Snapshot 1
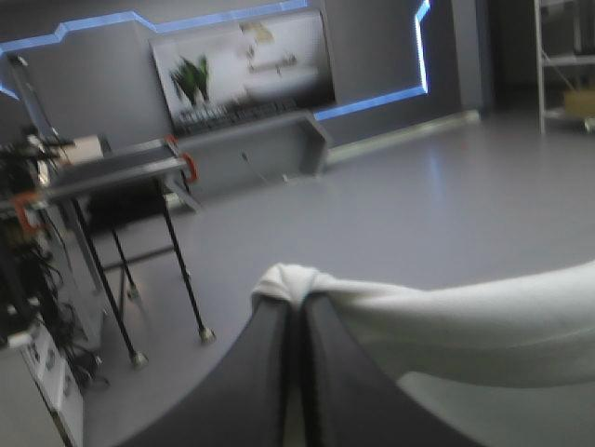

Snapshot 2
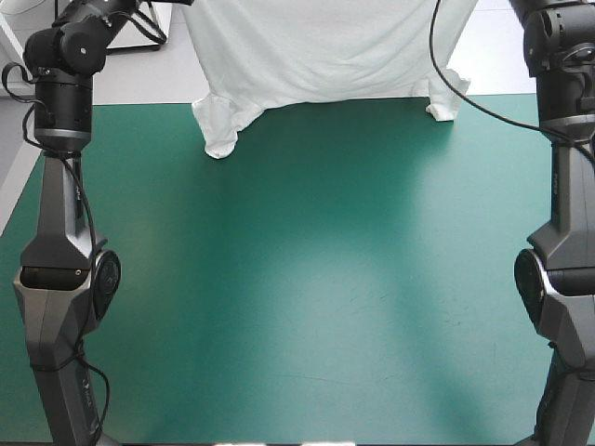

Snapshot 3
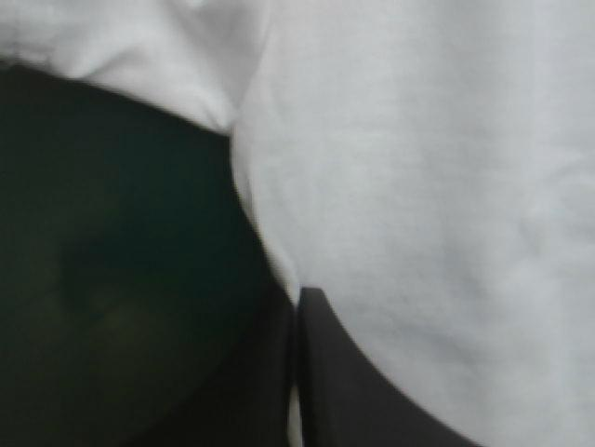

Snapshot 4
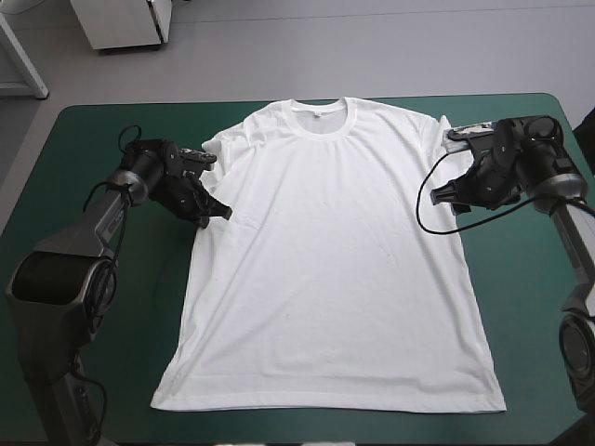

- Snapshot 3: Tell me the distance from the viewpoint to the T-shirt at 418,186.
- about 0.4 ft
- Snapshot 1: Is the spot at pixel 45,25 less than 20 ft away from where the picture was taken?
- yes
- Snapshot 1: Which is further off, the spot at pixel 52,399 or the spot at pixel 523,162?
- the spot at pixel 523,162
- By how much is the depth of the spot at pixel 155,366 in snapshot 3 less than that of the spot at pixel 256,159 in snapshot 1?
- 16.2 ft
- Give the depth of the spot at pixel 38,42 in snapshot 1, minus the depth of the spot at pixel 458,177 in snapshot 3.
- 13.4 ft
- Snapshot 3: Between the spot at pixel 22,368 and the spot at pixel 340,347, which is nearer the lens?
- the spot at pixel 340,347
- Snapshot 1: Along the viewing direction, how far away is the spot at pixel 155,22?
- about 15.0 ft
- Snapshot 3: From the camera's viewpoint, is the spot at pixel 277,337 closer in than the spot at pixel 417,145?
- yes
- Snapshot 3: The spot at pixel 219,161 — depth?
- about 0.4 ft
